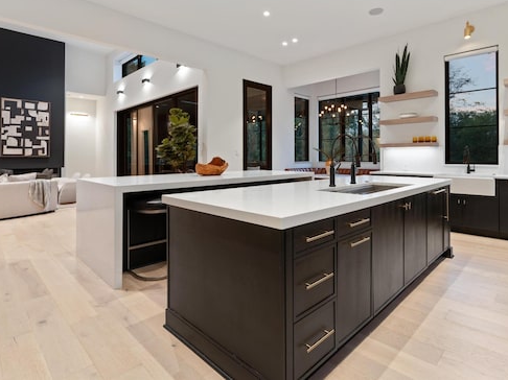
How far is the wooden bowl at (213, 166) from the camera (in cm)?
338.0
